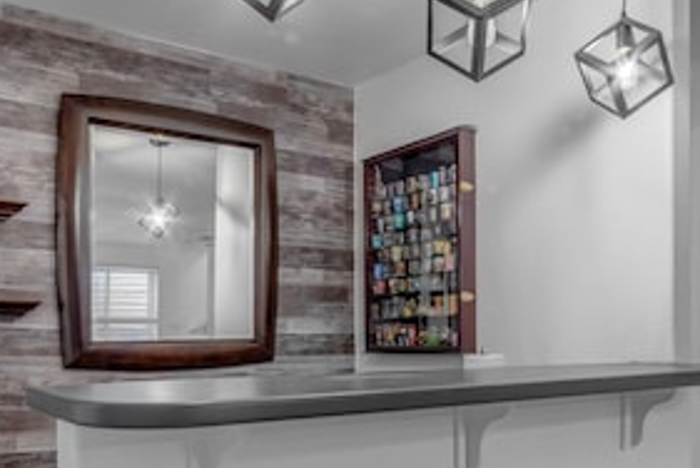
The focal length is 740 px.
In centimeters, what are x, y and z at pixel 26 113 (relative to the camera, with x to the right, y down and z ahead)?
(-125, -45, 298)

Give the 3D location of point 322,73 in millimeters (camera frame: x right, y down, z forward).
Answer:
(-129, -747, 3711)

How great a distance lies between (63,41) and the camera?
3102 mm

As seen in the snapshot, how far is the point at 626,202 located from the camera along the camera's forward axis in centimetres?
246

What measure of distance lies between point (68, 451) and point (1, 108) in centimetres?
202

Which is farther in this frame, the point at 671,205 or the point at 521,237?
the point at 521,237

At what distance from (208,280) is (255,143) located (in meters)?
0.67

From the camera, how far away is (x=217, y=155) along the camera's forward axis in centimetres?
339

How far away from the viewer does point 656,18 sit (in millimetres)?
2448

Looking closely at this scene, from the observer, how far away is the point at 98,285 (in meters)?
3.01

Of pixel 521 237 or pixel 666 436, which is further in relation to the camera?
pixel 521 237

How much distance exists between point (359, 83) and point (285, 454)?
2.66 metres

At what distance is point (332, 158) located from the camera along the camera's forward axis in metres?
3.80

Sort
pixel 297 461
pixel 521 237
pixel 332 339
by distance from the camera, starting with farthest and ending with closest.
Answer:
pixel 332 339 → pixel 521 237 → pixel 297 461

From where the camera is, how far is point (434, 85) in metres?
3.40

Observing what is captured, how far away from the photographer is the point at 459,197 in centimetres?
316

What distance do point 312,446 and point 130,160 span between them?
1.98 meters

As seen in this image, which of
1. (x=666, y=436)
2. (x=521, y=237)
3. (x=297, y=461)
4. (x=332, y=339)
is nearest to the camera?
(x=297, y=461)

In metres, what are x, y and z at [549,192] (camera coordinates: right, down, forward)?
(0.74, -0.14, 2.78)

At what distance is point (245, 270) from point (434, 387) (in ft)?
6.69

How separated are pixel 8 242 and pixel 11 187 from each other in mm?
211

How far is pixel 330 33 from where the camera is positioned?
324 centimetres

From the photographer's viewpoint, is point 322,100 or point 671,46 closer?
point 671,46
